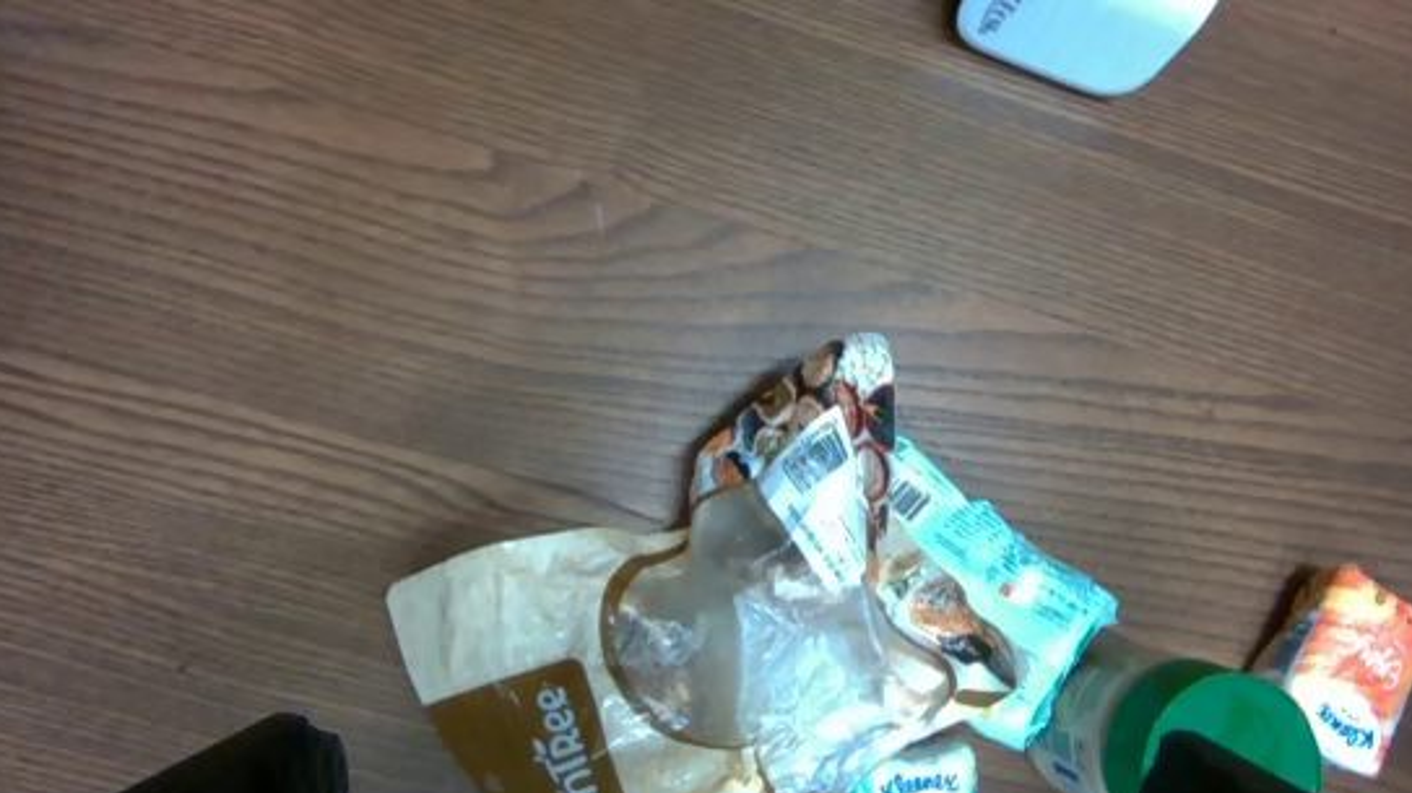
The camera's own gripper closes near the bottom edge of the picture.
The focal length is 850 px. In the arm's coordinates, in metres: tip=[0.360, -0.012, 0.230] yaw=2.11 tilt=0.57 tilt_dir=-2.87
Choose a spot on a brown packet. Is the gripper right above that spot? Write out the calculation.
Brown packet: pixel (672, 679)
Where the gripper would land: (638, 620)
Error right in the image: about 0.011 m
Error up in the image: about -0.019 m
Image right, in the arm's axes = (cos(yaw), sin(yaw)) = (cos(2.11), sin(2.11)) = (-0.513, 0.858)
Image up, in the arm's axes = (-sin(yaw), cos(yaw)) = (-0.858, -0.513)
Move = error right * image right + error up * image up = 0.011 * (-0.513, 0.858) + (-0.019) * (-0.858, -0.513) = (0.011, 0.019) m
Target = tip + move = (0.360, -0.012) + (0.011, 0.019) = (0.371, 0.007) m
Distance to move = sqrt(0.011^2 + 0.019^2) = 0.022 m
Lined up (within 0.02 m)? 0.022 >= 0.02, so no
